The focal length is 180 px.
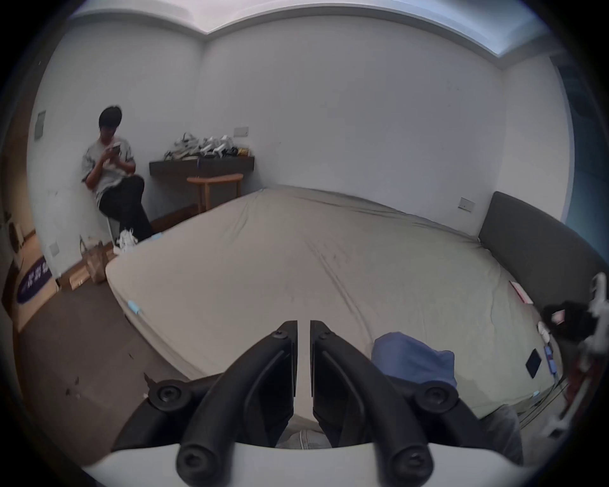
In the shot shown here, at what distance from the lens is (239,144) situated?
4.987 feet

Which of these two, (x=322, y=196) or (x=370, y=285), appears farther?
(x=322, y=196)

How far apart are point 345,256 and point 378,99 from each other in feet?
4.325

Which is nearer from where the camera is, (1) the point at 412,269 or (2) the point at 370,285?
(2) the point at 370,285

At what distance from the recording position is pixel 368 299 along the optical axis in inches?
17.82

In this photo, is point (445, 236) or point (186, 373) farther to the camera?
point (445, 236)

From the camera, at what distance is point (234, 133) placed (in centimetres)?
147.6

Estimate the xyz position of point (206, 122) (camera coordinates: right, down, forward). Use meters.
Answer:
(-1.076, -1.341, 1.489)

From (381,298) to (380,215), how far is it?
0.820 m

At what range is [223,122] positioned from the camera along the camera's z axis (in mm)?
1450

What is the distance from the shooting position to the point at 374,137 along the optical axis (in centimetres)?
118.8

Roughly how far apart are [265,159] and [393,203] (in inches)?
46.83

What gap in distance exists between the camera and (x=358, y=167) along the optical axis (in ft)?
4.365

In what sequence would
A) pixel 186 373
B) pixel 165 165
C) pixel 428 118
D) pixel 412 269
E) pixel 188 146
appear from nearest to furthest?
1. pixel 186 373
2. pixel 412 269
3. pixel 428 118
4. pixel 165 165
5. pixel 188 146

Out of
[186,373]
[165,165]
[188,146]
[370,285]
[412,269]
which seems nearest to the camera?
[186,373]

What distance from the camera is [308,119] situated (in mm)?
1263

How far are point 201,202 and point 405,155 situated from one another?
167.4 cm

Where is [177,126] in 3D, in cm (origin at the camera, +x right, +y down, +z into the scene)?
(-138.1, -128.6, 135.2)

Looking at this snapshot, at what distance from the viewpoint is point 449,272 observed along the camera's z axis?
621 millimetres

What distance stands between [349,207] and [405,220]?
43.0 cm

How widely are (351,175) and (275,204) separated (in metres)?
0.733

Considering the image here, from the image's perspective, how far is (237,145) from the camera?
5.030 ft

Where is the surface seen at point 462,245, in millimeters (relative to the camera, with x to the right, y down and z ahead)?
(1090, 9, 936)
